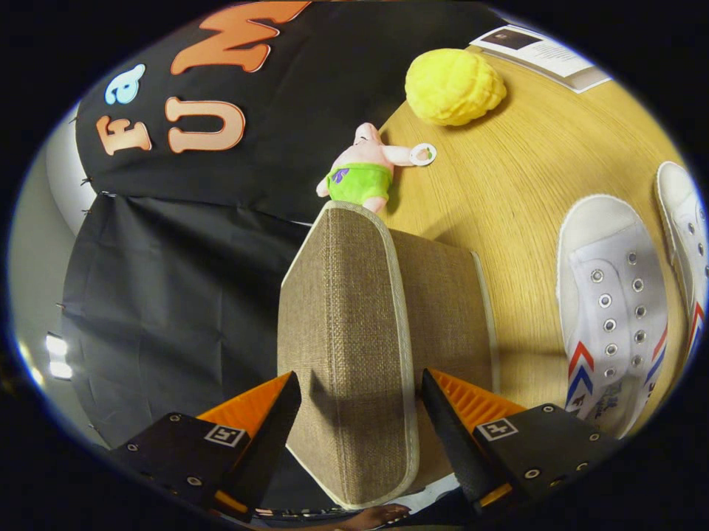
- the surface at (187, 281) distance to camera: 0.884 m.
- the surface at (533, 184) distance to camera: 0.195 m.
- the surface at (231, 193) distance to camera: 1.031 m.
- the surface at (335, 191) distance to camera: 0.448 m.
